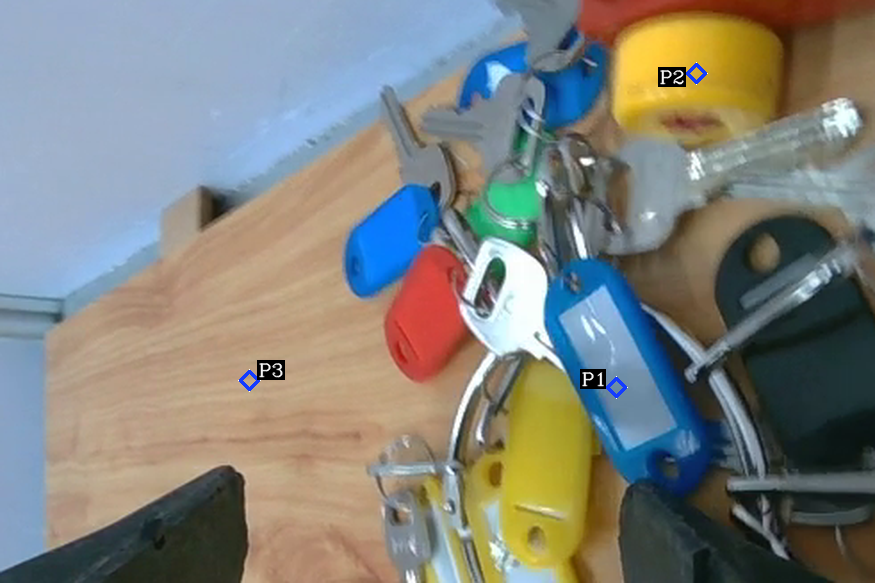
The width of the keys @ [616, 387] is 2 cm.
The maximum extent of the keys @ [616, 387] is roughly 5 cm.
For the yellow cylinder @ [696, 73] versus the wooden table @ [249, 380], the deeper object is the wooden table.
